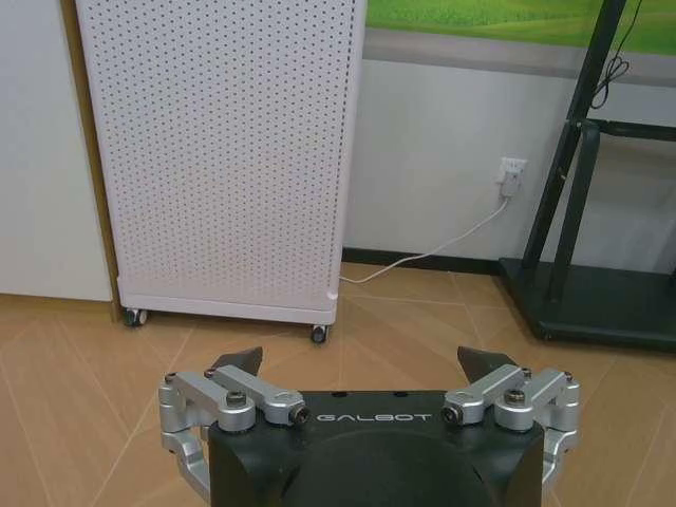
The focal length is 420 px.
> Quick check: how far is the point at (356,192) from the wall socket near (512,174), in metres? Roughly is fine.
Approximately 0.52 m
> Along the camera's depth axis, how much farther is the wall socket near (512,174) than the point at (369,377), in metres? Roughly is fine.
Approximately 0.37 m
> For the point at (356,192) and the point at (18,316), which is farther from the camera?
The point at (356,192)
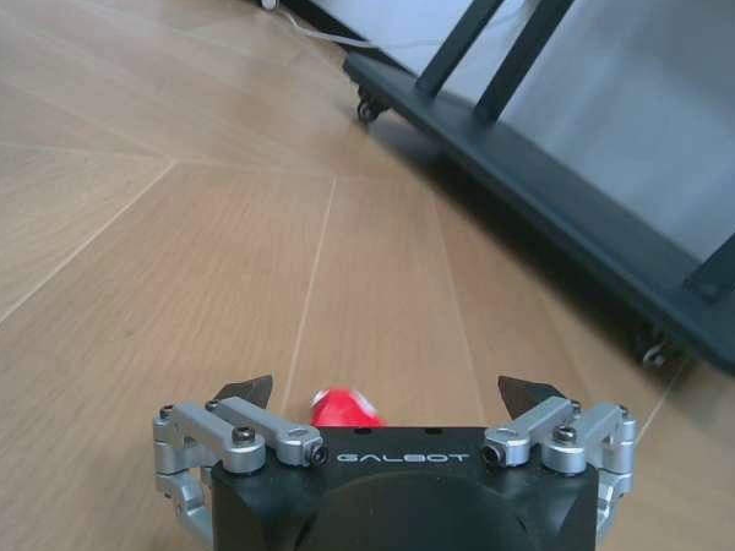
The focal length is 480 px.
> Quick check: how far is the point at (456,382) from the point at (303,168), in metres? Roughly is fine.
Approximately 0.31 m
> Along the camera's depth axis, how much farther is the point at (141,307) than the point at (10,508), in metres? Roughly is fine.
Approximately 0.10 m
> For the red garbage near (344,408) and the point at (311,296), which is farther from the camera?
The point at (311,296)
